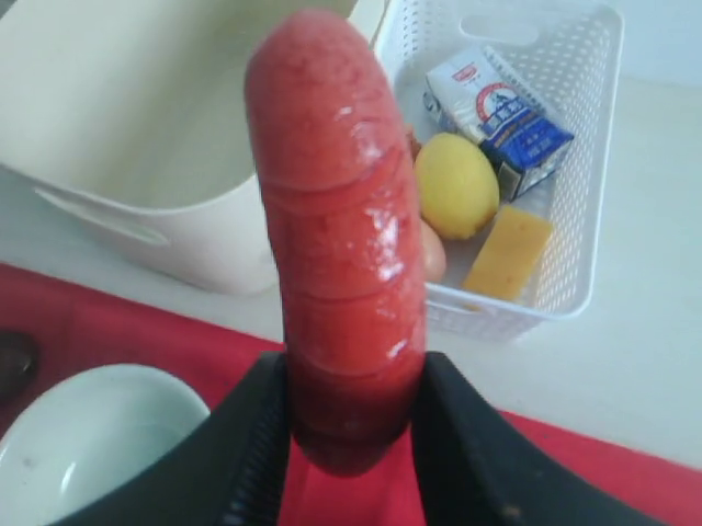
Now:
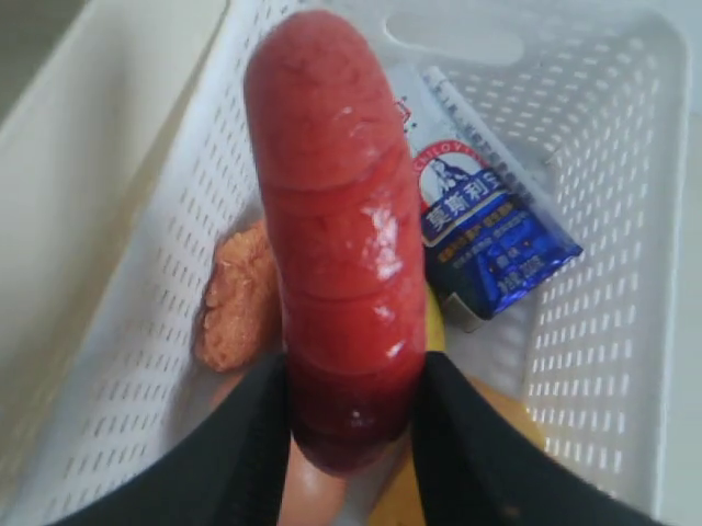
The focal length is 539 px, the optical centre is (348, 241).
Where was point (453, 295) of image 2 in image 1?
[503, 164]
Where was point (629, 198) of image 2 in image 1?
[595, 100]
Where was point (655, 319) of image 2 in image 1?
[603, 141]
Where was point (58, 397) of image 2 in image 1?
hidden
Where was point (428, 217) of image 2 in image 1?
[488, 122]
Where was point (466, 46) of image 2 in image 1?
[506, 34]
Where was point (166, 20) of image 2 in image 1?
[370, 11]
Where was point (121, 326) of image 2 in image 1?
hidden
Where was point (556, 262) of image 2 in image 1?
[559, 141]
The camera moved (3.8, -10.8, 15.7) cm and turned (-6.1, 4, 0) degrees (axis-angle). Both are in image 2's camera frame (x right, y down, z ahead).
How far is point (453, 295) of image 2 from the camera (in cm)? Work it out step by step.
Match in image 1: (503, 164)
Lens distortion: small
Corrected for the turn = (503, 164) rotated by (6.1, -4, 0) degrees = (466, 106)
Parallax in y = 106 - 295 = -189 px
Pixels from centre = 106 - 241 = -135 px
Depth = (focal length * move down - pixels from centre * move ahead) / parallax = (539 * (-10.8) - (-135) * 15.7) / (-189) = (-5821.2 - (-2119.5)) / (-189) = -3701.7 / (-189) = 19.6 cm
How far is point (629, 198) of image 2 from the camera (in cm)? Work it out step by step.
Match in image 1: (595, 100)
Lens distortion: small
Corrected for the turn = (595, 100) rotated by (6.1, -4, 0) degrees = (558, 42)
Parallax in y = 42 - 198 = -156 px
Pixels from centre = 42 - 241 = -199 px
Depth = (focal length * move down - pixels from centre * move ahead) / parallax = (539 * (-10.8) - (-199) * 15.7) / (-156) = (-5821.2 - (-3124.3)) / (-156) = -2696.9 / (-156) = 17.3 cm
